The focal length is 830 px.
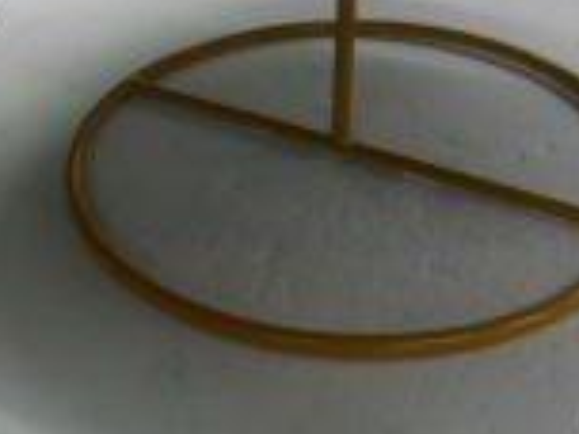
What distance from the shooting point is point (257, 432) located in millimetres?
164

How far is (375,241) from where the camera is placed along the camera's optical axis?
8.28 inches

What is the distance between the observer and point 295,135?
0.814ft

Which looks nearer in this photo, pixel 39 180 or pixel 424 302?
pixel 424 302

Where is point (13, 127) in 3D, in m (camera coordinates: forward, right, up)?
(0.255, -0.088, 0.029)

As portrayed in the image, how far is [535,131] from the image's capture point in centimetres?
25.2

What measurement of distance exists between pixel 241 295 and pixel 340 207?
0.042 m

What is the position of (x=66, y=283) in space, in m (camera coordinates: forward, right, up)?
(0.197, -0.055, -0.016)

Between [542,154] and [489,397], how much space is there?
0.093 m

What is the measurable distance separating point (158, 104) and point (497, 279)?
0.402ft

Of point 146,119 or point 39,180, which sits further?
point 146,119

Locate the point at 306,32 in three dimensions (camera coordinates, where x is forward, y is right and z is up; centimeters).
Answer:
(29.8, 0.5, 6.5)

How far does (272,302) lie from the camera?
193 mm

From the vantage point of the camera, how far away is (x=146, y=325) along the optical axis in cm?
18.7

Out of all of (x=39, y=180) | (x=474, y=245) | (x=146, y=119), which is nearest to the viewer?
(x=474, y=245)

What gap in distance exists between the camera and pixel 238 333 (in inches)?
7.17

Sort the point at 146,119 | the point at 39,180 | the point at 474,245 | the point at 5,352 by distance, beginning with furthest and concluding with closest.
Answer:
the point at 146,119 > the point at 39,180 > the point at 474,245 > the point at 5,352

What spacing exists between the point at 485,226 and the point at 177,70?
0.395 feet

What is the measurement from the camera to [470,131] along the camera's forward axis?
25.2 cm

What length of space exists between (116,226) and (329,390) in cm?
7.7

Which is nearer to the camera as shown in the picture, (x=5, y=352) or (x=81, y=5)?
(x=5, y=352)

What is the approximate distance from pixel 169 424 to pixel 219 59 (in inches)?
6.17

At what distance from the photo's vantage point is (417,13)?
31.4cm
